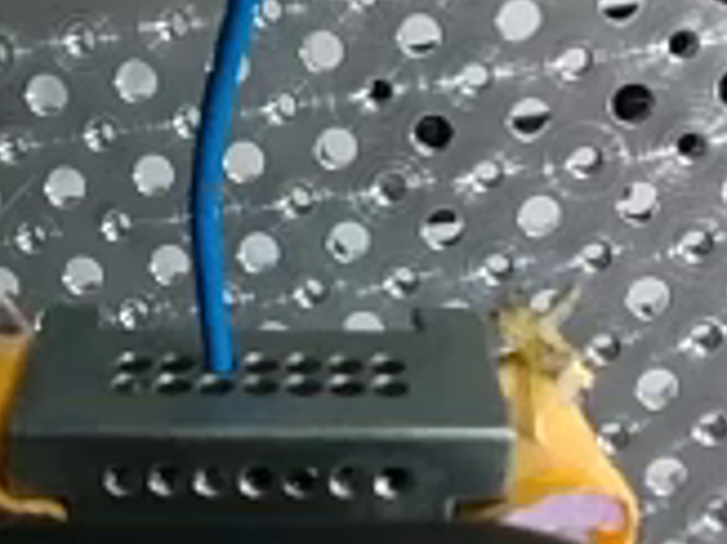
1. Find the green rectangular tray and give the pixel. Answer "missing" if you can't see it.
missing
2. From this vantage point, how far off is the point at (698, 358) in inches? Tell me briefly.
The camera is 12.2 in from the point at (698, 358).
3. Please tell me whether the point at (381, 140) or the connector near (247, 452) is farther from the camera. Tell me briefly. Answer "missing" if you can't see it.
That would be the point at (381, 140).
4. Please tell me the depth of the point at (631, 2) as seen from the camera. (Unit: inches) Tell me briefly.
The camera is 11.5 in from the point at (631, 2).
